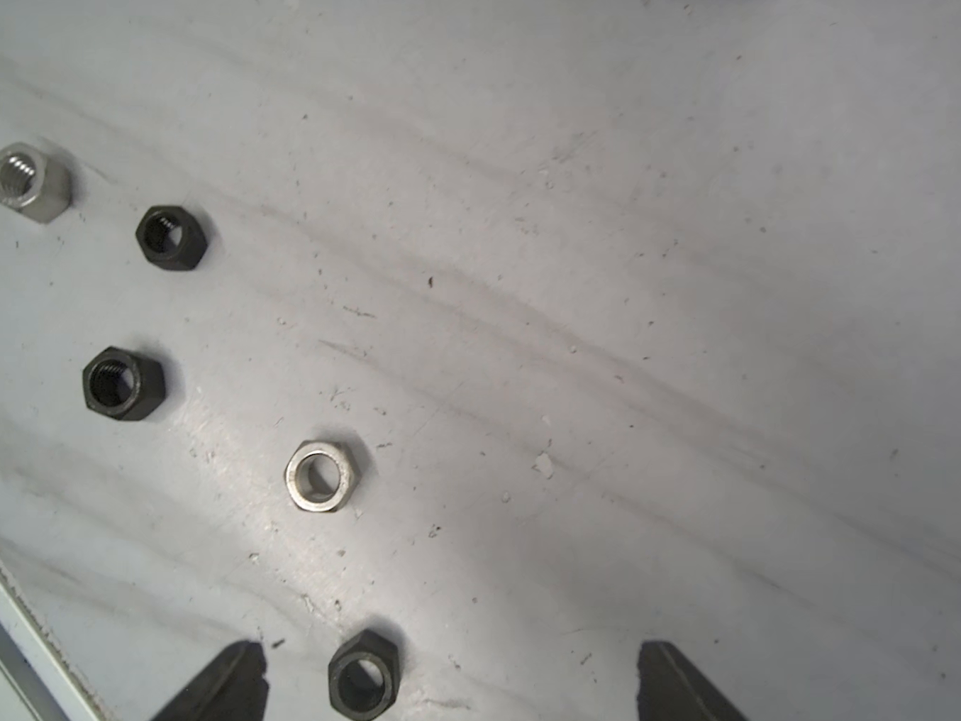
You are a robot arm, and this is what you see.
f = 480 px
the black nut at 364,674 gripper-relative location: 0.03 meters left, 0.07 meters down, 0.05 meters forward
